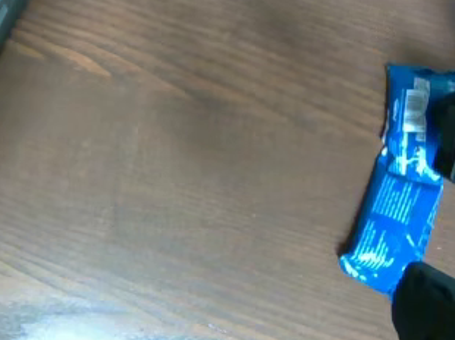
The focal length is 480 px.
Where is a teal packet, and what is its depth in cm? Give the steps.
Position in the image: (404, 189)
Edge pixels: (374, 288), (429, 71)
Apparent span = √((429 - 374)² + (288 - 71)²) = 224 px
Real span ≈ 18.4 cm
Distance from the camera = focal length × real span / apparent span = 480 × 18.4 / 224 = 39.4 cm
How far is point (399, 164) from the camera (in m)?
0.380
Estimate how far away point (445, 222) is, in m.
0.390
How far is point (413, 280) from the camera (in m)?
0.090
